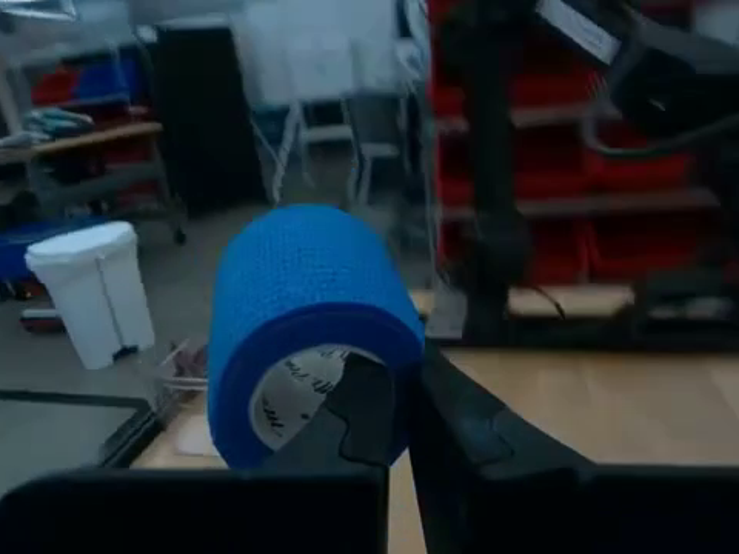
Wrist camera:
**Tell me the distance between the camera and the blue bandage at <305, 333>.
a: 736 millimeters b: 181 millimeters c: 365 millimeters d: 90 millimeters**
d

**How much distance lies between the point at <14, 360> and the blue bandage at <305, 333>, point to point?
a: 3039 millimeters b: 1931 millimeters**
a

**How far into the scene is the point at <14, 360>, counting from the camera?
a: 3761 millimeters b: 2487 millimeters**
b

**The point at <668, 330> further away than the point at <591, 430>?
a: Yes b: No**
a

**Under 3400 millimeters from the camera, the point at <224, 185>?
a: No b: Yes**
a

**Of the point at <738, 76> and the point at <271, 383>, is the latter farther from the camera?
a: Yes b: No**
b

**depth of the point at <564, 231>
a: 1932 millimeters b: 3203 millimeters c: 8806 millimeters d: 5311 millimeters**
a

